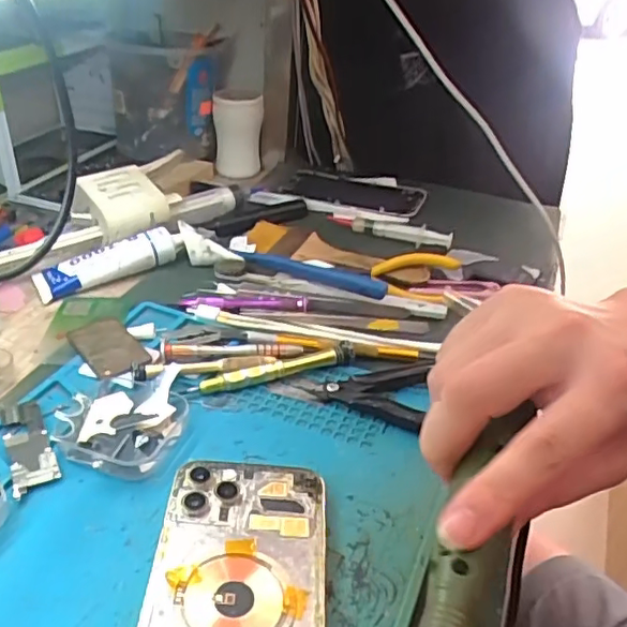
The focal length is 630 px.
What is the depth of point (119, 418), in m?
0.357
